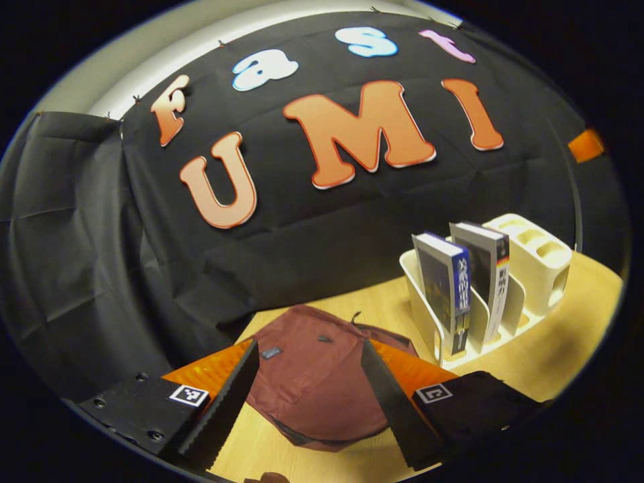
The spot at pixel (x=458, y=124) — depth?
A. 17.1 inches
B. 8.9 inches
A.
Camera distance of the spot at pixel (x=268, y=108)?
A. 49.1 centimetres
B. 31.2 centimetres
A.
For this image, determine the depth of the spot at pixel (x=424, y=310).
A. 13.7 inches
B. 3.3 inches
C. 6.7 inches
A.
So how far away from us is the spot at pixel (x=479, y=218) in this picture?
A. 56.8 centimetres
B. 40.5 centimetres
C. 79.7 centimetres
A.
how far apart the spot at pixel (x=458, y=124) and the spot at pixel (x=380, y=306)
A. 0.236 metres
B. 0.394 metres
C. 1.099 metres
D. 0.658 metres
D.
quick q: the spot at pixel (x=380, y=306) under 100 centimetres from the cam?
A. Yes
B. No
A.
